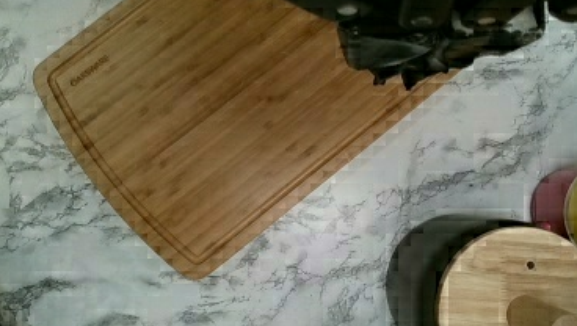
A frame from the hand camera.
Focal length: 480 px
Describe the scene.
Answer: A wooden cutting board with a groove around its edge lies at an angle on a white and grey marble-patterned surface. Part of a black gripper shows at the top. At the lower right is a round wooden lid or top with a knob, next to partly visible reddish and yellowish items.
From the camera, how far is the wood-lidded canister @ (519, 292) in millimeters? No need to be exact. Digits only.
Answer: 387
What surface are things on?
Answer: A white and grey marble-patterned surface
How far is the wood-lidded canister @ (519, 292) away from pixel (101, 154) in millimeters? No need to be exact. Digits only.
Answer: 432
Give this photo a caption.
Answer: A robot gripper hovers over a wooden cutting board on a marble-patterned surface.
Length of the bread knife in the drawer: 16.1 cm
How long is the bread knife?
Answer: The bread knife is 16.1 cm long.
